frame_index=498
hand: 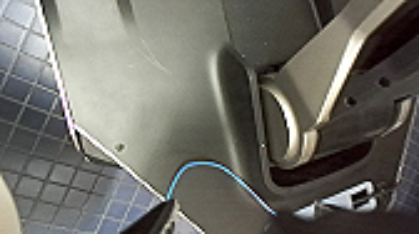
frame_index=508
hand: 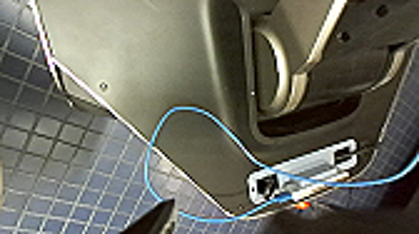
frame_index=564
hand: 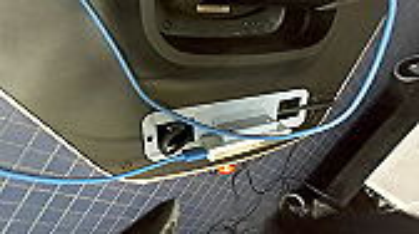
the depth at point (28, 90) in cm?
16.5 cm

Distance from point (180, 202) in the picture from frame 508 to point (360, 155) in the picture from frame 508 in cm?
50.3 cm

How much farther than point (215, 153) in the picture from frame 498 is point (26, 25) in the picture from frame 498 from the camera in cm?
17.1 cm

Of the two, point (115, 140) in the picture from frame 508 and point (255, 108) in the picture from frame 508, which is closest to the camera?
Point (255, 108) in the picture from frame 508

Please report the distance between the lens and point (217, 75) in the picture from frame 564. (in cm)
22.7 cm

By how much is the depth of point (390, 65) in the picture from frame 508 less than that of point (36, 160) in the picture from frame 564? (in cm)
22.4 cm

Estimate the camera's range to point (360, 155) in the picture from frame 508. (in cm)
40.9 cm

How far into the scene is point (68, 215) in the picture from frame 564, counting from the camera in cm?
59.3 cm

